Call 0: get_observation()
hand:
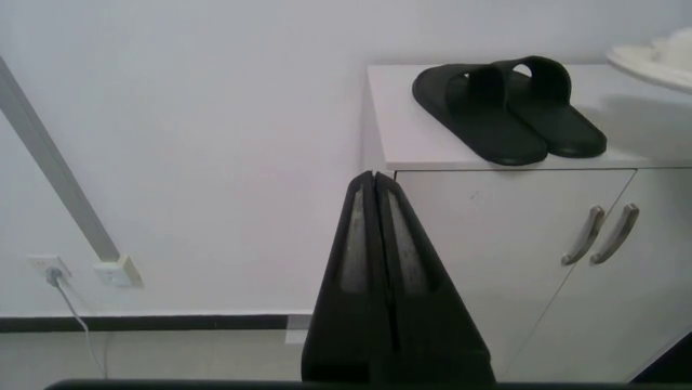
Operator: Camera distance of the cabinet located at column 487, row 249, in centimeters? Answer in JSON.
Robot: {"result_cm": 34.8}
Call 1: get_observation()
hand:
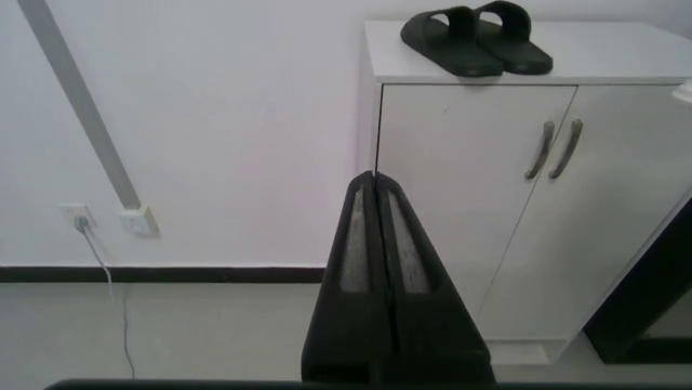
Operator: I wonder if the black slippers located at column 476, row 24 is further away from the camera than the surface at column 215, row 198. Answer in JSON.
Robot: {"result": false}
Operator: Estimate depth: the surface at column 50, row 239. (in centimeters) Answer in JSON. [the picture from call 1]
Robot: {"result_cm": 82.0}
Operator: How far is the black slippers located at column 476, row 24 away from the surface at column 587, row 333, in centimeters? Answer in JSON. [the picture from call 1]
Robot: {"result_cm": 84.0}
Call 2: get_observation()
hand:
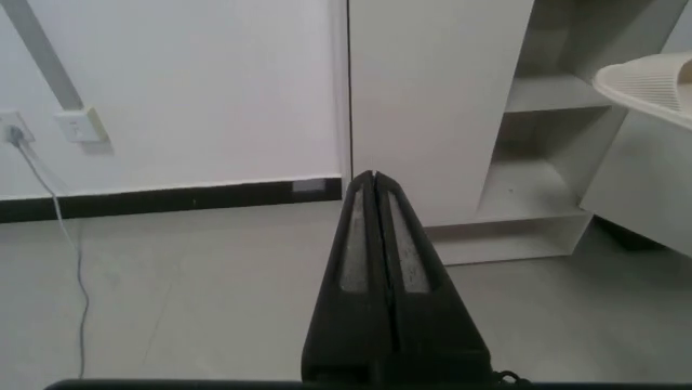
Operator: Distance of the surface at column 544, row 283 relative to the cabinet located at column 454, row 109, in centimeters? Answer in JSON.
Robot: {"result_cm": 41.3}
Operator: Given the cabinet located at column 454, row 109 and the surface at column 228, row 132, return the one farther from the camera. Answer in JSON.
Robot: {"result": "surface at column 228, row 132"}
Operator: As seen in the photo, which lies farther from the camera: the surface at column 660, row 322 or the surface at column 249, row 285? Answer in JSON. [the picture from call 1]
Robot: {"result": "surface at column 249, row 285"}
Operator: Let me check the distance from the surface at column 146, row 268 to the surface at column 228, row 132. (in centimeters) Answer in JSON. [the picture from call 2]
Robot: {"result_cm": 31.4}
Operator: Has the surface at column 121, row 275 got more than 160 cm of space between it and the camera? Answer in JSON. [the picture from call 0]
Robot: {"result": false}
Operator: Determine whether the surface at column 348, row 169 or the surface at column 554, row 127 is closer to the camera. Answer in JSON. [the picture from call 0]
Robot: {"result": "surface at column 554, row 127"}
